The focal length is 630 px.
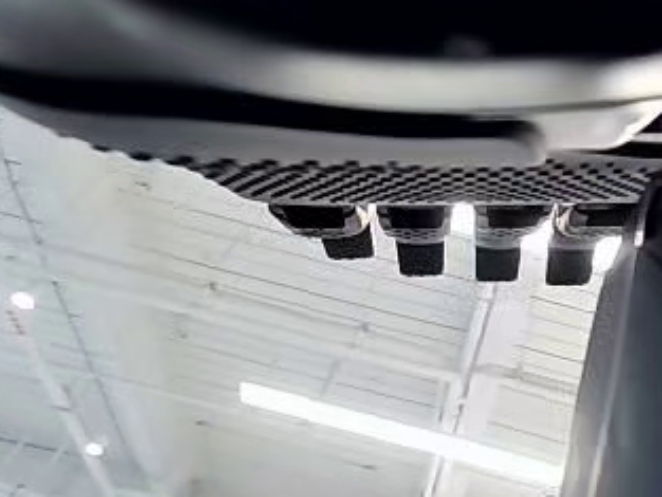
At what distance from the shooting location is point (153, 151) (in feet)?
0.231

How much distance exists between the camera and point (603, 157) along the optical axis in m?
0.065

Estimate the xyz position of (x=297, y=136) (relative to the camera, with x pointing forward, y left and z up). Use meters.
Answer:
(0.061, 0.003, 0.010)

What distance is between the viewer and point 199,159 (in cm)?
7.3

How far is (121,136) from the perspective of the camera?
66mm

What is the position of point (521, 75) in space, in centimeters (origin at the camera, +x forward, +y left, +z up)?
(5.0, -1.5, 1.4)

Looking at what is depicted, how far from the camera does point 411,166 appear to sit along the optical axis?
72mm

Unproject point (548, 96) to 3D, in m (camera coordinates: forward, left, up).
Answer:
(0.051, -0.018, 0.013)

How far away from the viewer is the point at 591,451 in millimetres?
57

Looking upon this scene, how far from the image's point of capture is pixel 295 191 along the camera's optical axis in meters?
0.090

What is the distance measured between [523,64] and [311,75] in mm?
17

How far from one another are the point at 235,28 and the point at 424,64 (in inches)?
0.55

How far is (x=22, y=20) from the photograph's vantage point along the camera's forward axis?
0.181 ft

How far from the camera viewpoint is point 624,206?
0.299 ft
